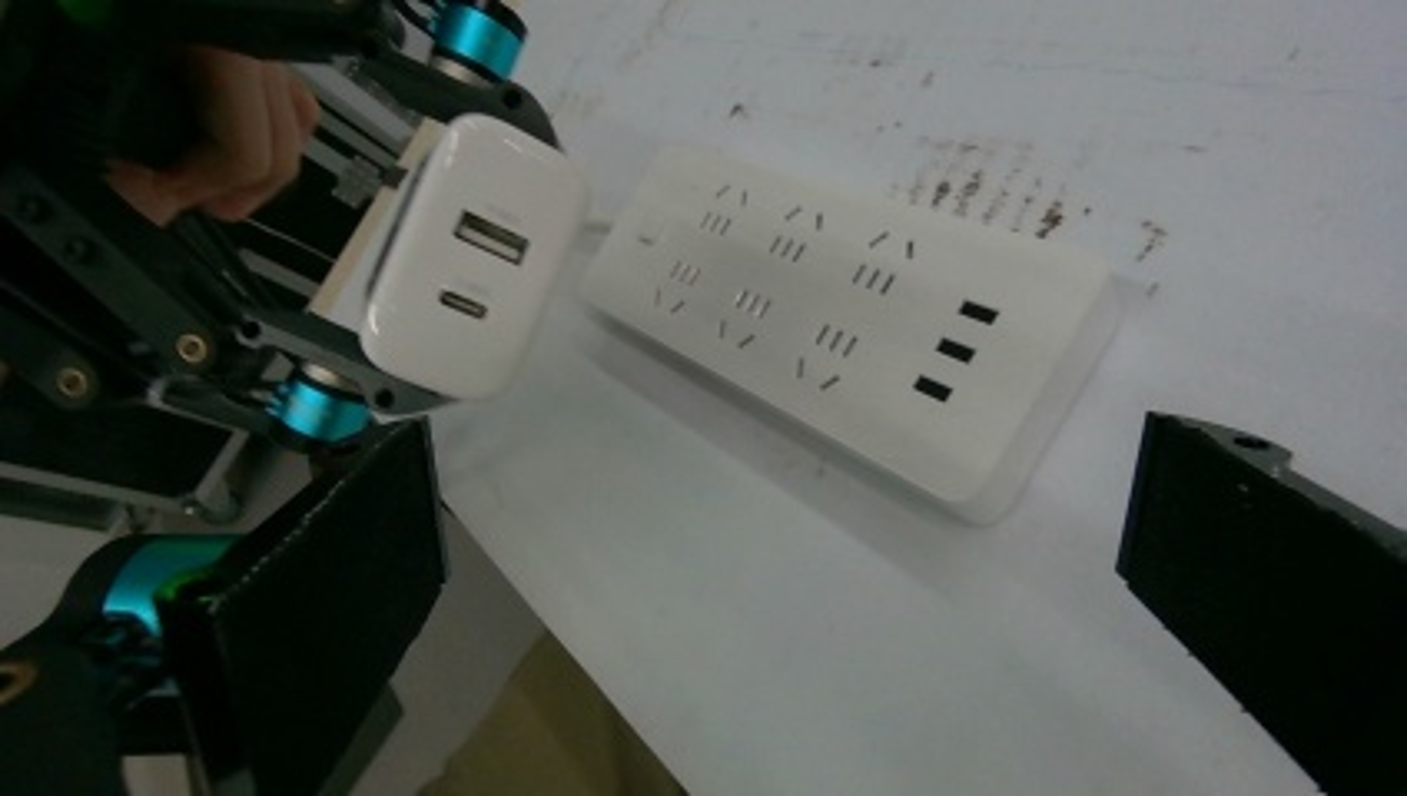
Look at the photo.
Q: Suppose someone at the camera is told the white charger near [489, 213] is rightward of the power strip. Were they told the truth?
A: no
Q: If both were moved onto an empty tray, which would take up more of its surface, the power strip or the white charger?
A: the power strip
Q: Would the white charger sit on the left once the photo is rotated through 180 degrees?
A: no
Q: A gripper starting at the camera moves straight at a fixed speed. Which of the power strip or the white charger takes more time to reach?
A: the power strip
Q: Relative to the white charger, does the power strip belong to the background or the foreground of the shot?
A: the background
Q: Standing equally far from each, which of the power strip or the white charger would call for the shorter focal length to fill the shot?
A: the power strip
